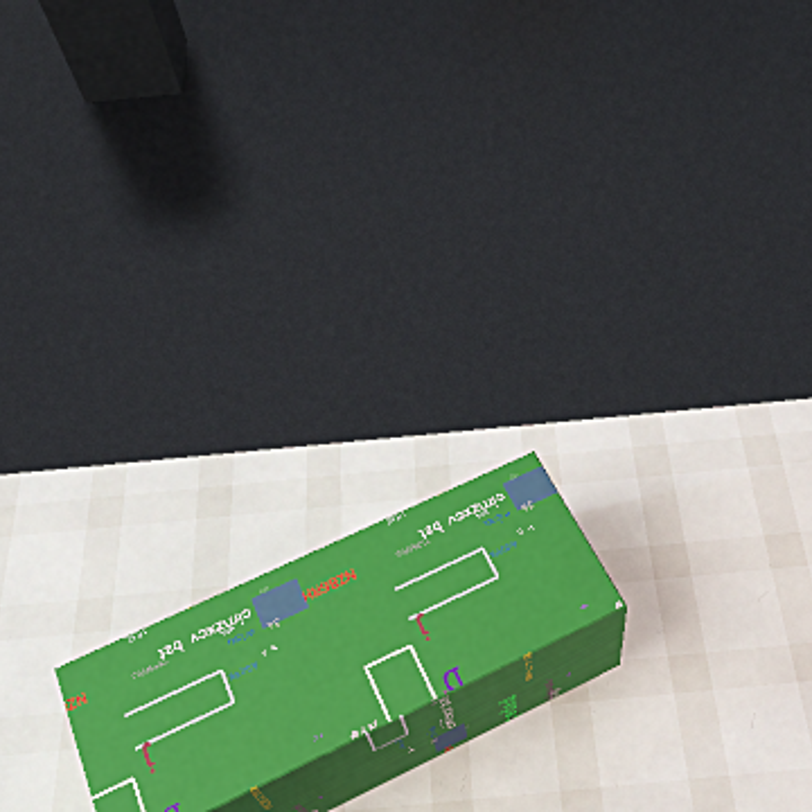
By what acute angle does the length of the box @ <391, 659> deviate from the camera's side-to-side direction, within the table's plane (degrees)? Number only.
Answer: 24
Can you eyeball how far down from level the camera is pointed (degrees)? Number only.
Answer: 57
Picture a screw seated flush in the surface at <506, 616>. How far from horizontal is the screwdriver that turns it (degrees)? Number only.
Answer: 90
